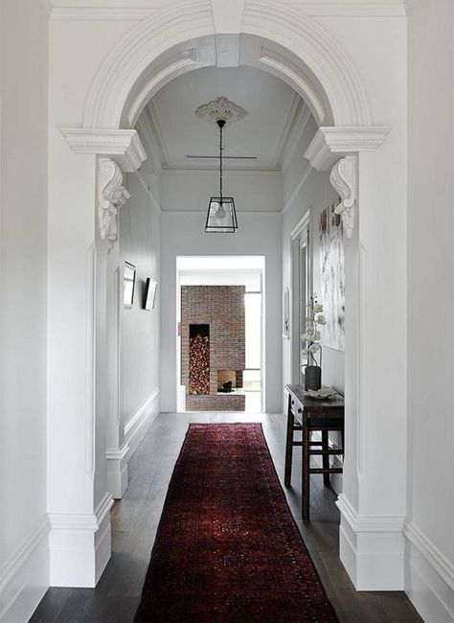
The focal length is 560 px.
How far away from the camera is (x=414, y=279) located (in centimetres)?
254

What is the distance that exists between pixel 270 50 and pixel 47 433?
86.7 inches

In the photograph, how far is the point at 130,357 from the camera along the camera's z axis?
523 centimetres

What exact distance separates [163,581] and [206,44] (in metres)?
2.66

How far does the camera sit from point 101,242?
2756 millimetres

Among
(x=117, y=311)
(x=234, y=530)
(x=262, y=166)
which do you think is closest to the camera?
(x=234, y=530)

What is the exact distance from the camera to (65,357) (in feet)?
8.63

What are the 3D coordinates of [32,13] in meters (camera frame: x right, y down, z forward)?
(-0.86, -1.31, 2.44)

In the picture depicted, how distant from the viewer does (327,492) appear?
411 centimetres

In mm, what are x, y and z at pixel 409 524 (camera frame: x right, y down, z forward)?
(831, 971, 2535)

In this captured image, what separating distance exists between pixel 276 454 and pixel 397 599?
286cm

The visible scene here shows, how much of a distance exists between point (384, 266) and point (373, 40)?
110cm

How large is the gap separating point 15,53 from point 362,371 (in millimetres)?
2033

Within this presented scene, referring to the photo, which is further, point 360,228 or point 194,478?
point 194,478

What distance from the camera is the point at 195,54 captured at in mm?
2924

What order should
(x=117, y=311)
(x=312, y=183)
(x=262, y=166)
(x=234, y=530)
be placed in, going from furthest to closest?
(x=262, y=166), (x=312, y=183), (x=117, y=311), (x=234, y=530)

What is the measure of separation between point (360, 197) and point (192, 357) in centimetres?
1078

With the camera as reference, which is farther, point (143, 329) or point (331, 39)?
point (143, 329)

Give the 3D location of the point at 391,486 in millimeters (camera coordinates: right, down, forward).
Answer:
(770, 820, 2609)

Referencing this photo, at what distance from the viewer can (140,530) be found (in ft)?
10.9

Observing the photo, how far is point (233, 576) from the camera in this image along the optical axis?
2730 millimetres

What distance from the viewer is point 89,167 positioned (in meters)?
2.64

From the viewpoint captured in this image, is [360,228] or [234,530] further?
[234,530]
